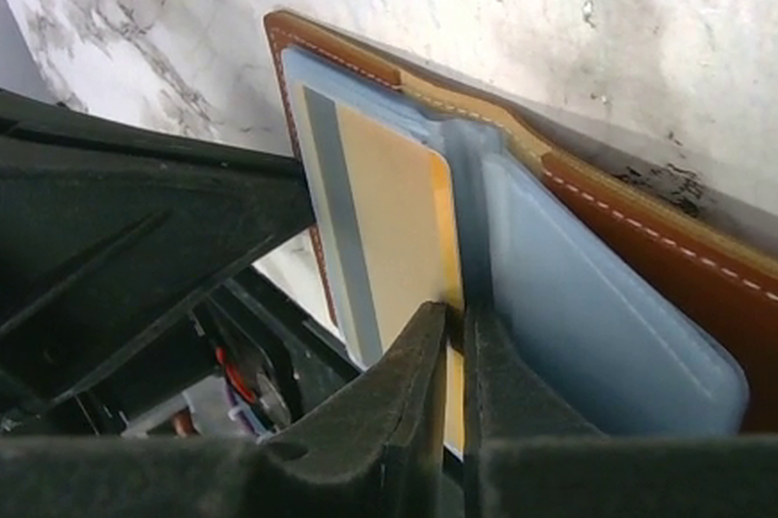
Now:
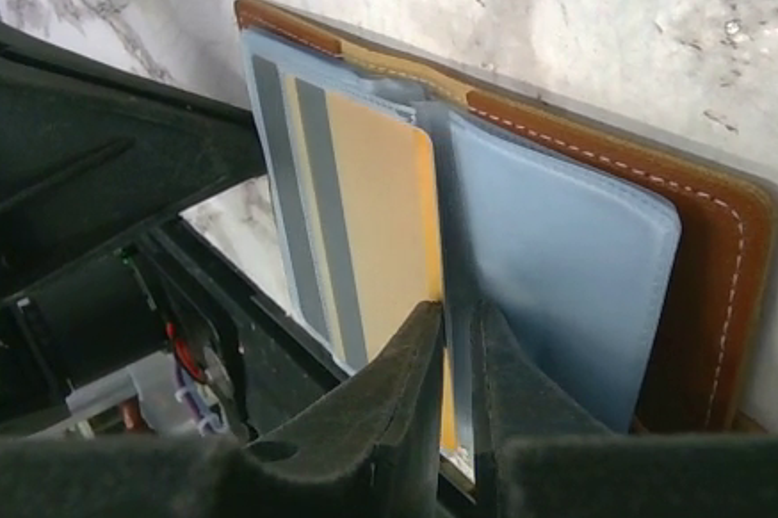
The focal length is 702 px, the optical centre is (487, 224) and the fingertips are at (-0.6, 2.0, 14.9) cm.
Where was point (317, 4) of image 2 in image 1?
[373, 26]
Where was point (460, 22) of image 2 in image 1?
[561, 46]
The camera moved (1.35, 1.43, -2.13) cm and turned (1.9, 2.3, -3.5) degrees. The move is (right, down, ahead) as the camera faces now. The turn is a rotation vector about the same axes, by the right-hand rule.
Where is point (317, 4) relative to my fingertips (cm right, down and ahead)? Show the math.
In image 1: (373, 26)
Lens distortion: small
Without the rotation = (373, 26) rotated by (-1.9, -2.3, 3.5) degrees = (357, 42)
Parallax in x = 357 − 317 = 40 px
Pixels from centre = 357 − 487 = -130 px
Depth = (focal length × move right − pixels from centre × move ahead) / parallax = (702 × 1.35 − (-130) × (-2.13)) / 40 = (947.7 − 276.9) / 40 = 670.8 / 40 = 16.8 cm
Right of the camera = (x − centre x) × depth / focal length = (317 − 487) × 16.8 / 702 = -4.1 cm
Down from the camera = (y − centre y) × depth / focal length = (4 − 224) × 16.8 / 702 = -5.3 cm
From the fingertips = (right, down, depth) − fingertips = (-4.1, -5.3, 16.8) − (-0.6, 2.0, 14.9) = (-3.5, -7.3, 1.9) cm
Between the fingers? no
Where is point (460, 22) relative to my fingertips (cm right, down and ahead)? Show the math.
In image 1: (561, 46)
Lens distortion: small
Without the rotation = (561, 46) rotated by (-1.9, -2.3, 3.5) degrees = (542, 75)
Parallax in x = 542 − 460 = 82 px
Pixels from centre = 542 − 487 = 55 px
Depth = (focal length × move right − pixels from centre × move ahead) / parallax = (702 × 1.35 − 55 × (-2.13)) / 82 = (947.7 − (-117.15)) / 82 = 1064.85 / 82 = 13.0 cm
Right of the camera = (x − centre x) × depth / focal length = (460 − 487) × 13.0 / 702 = -0.5 cm
Down from the camera = (y − centre y) × depth / focal length = (22 − 224) × 13.0 / 702 = -3.7 cm
From the fingertips = (right, down, depth) − fingertips = (-0.5, -3.7, 13.0) − (-0.6, 2.0, 14.9) = (0.1, -5.7, -1.9) cm
Between the fingers? no
